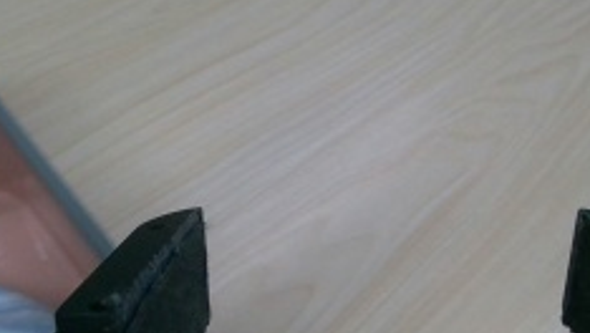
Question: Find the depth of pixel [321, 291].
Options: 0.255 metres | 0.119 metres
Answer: 0.255 metres

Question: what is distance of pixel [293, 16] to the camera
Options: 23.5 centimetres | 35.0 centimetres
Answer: 35.0 centimetres

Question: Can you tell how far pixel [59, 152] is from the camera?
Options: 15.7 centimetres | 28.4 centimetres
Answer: 28.4 centimetres

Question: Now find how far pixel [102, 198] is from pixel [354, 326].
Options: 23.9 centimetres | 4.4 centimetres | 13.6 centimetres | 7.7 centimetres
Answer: 13.6 centimetres

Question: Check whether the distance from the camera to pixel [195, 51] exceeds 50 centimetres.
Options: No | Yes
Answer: No

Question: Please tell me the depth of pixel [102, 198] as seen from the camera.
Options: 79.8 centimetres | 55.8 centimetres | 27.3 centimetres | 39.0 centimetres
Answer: 27.3 centimetres

